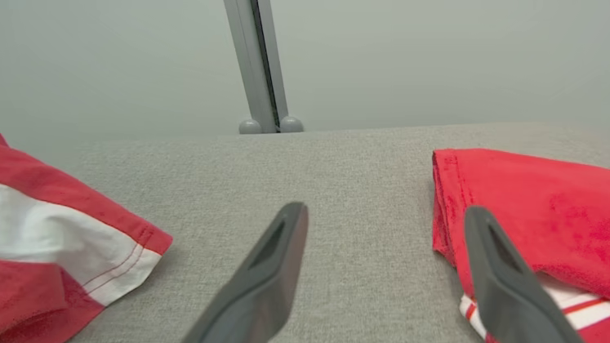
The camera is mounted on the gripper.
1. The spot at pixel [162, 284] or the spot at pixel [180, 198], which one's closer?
the spot at pixel [162, 284]
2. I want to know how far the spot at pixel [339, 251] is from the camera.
25.1 centimetres
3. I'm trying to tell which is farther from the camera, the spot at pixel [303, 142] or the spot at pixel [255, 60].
the spot at pixel [255, 60]
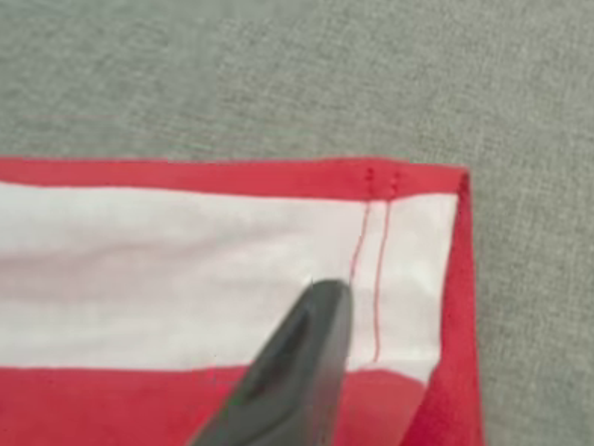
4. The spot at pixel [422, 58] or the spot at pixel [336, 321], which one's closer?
the spot at pixel [336, 321]
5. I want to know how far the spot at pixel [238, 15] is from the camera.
19.7 centimetres
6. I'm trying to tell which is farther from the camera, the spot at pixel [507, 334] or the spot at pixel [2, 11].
the spot at pixel [2, 11]
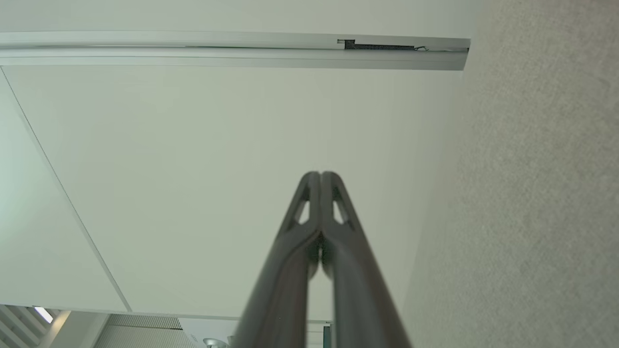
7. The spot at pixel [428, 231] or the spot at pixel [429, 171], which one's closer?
the spot at pixel [428, 231]
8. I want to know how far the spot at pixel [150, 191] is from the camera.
90.5 centimetres
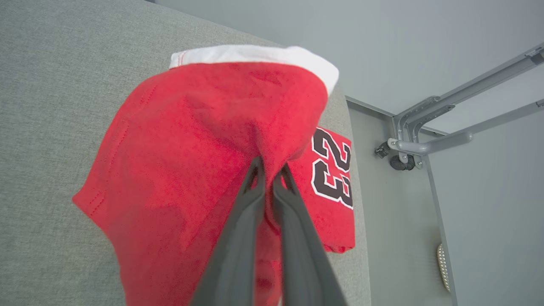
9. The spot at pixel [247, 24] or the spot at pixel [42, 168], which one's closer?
the spot at pixel [42, 168]
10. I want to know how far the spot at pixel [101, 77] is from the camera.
20.2 centimetres
